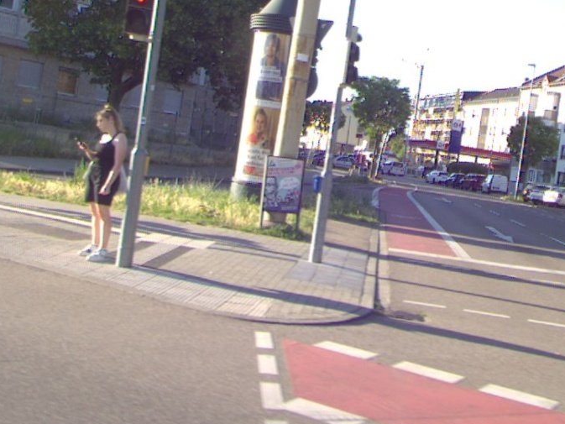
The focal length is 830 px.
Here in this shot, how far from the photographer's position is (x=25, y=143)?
2877 centimetres

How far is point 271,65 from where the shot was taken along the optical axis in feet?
63.8

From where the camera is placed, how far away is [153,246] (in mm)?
10561

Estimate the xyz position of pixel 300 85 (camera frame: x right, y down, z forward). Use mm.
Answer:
(314, -2026, 13678)

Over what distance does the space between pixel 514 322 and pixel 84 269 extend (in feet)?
14.6

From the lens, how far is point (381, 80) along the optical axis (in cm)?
5374

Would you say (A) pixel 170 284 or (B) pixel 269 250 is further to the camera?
(B) pixel 269 250

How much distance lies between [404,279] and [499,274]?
2462 mm

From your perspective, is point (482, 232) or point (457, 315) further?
point (482, 232)

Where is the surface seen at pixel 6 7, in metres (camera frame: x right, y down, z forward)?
(-14.82, -10.64, 45.64)

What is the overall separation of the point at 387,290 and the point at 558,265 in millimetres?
6694

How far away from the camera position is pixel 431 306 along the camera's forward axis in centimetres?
895

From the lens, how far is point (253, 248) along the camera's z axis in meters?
11.6

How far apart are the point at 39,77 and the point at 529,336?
4178 centimetres

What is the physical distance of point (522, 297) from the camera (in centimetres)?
1048

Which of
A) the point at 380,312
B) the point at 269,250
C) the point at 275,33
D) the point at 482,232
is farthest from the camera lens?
the point at 482,232

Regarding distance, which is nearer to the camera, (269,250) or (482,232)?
(269,250)

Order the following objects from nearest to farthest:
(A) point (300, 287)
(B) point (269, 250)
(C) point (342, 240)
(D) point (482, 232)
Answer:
1. (A) point (300, 287)
2. (B) point (269, 250)
3. (C) point (342, 240)
4. (D) point (482, 232)

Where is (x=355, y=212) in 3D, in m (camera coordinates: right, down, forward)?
(1.89, -0.01, 20.98)

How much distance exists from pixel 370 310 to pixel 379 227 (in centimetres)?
1141

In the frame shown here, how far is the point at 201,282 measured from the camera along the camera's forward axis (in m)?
8.54

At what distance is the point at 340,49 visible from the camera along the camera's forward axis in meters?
11.1

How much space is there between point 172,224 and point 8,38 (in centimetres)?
3460
